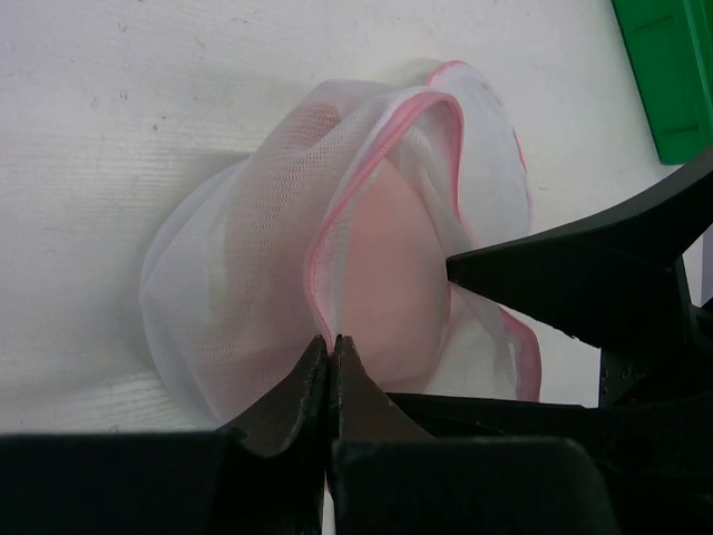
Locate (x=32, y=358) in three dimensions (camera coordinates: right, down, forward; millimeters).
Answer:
(-139, 37, 180)

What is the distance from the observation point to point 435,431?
126 millimetres

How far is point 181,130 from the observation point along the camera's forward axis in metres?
0.210

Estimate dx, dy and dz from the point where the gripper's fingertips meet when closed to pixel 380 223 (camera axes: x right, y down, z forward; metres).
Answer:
(0.015, -0.044, 0.035)

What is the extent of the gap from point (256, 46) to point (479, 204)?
6.97 inches

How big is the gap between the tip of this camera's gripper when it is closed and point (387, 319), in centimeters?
4.2

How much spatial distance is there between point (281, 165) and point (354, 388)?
86mm

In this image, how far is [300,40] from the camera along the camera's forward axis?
9.63 inches

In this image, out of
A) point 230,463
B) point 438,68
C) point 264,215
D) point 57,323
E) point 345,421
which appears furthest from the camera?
point 438,68

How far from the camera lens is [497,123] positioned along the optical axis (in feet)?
1.081

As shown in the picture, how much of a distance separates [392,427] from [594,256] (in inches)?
5.21

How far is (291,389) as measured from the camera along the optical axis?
9.7 cm

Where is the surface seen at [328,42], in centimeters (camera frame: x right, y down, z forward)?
(-2.1, -13.5, 25.5)

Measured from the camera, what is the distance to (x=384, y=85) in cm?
27.7

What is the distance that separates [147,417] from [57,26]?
0.177 metres

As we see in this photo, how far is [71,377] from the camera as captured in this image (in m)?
0.189

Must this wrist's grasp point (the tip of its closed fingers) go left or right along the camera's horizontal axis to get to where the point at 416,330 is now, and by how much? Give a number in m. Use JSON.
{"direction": "right", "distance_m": 0.032}

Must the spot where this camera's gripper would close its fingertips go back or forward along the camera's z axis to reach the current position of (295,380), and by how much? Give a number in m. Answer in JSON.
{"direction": "back", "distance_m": 0.046}

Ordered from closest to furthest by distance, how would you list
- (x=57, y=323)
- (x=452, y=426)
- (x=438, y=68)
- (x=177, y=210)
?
(x=452, y=426)
(x=57, y=323)
(x=177, y=210)
(x=438, y=68)

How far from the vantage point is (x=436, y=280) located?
203mm

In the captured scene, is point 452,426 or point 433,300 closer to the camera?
point 452,426

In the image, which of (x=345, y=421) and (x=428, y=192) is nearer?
(x=345, y=421)

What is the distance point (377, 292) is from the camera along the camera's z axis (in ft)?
0.599

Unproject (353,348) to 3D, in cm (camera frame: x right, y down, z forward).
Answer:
(-0.3, 2.3, 13.0)

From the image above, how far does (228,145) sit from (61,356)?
12.5 centimetres

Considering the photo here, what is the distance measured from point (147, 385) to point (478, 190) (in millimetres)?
241
